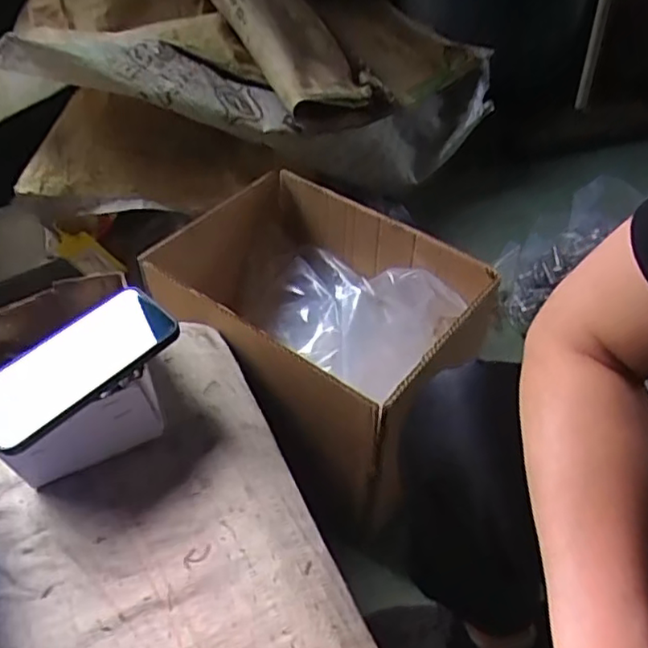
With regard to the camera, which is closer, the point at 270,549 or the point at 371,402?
the point at 270,549

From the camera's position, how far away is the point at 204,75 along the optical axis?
37.11 inches

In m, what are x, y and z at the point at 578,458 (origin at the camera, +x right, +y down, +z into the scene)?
(0.140, 0.074, 0.346)

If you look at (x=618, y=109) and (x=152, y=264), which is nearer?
(x=152, y=264)

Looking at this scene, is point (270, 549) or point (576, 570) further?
point (270, 549)

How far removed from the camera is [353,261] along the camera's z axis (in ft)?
2.768

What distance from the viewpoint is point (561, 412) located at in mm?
357

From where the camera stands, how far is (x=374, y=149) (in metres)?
1.043

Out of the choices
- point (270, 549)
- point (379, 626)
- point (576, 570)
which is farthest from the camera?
point (379, 626)

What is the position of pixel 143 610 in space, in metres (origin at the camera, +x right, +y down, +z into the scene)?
(-0.135, 0.214, 0.471)

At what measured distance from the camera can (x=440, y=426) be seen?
0.415 metres

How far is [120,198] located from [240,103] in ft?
0.759

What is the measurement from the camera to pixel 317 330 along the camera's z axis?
2.550 ft

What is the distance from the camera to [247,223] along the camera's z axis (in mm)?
818

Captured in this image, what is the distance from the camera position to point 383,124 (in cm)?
105.2

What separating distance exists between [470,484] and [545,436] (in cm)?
6.8

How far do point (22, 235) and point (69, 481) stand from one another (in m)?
0.692

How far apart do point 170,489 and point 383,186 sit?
69.7 cm

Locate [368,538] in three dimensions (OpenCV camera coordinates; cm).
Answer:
(5.5, 26.4, 77.6)

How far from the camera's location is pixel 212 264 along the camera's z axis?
2.683ft

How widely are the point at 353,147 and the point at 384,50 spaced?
0.917ft

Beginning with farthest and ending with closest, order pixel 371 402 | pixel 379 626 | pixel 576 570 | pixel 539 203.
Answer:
1. pixel 539 203
2. pixel 379 626
3. pixel 371 402
4. pixel 576 570

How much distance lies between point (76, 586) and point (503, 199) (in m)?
0.997
